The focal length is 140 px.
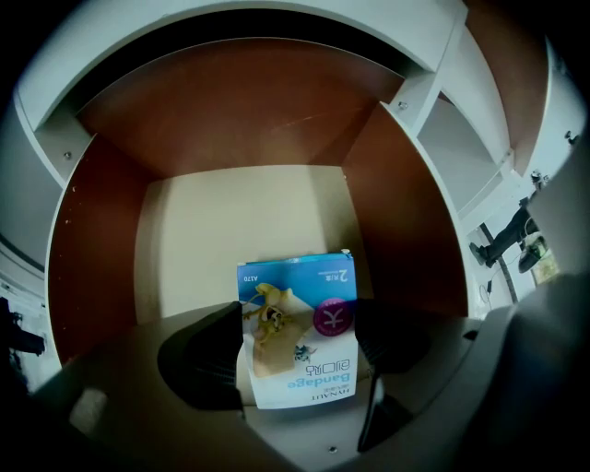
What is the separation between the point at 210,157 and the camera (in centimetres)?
13.2

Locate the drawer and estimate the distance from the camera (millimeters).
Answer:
(240, 111), 89 millimeters

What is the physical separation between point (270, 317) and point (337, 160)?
190 millimetres

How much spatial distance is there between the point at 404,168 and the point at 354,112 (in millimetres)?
69

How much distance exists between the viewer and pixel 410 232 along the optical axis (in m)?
0.093

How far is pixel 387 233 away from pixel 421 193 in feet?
0.163

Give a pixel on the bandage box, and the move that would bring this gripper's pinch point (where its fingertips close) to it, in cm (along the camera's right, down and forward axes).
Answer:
(297, 336), offset (-0.8, 2.1, -2.4)

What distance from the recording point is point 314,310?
3.50 inches

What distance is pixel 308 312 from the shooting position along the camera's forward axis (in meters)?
0.089

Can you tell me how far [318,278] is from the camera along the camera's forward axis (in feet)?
0.304

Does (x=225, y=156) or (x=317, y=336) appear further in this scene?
(x=225, y=156)

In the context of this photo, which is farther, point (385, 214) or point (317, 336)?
point (385, 214)

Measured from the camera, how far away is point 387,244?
12.0 cm

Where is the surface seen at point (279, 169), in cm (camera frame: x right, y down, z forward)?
(-2.2, -8.3, 17.0)

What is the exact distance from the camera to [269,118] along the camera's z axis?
102mm

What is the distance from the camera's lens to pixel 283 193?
16.3 cm

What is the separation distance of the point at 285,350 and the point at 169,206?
0.201m

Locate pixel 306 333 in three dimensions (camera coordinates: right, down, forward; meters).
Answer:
(0.007, 0.071, 0.087)

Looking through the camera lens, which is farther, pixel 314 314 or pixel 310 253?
pixel 310 253
